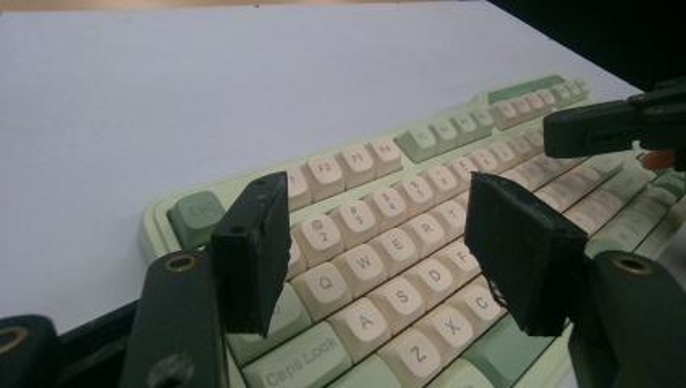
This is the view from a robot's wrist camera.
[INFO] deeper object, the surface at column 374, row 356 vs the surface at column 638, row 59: the surface at column 638, row 59
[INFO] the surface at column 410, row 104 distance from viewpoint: 29.1 centimeters
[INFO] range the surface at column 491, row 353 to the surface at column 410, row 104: 21.1 centimeters
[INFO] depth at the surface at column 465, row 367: 12.3 centimeters
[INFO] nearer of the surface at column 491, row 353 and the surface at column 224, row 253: the surface at column 224, row 253
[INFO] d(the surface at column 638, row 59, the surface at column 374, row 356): 63.4 centimeters
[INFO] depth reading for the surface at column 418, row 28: 40.7 centimeters
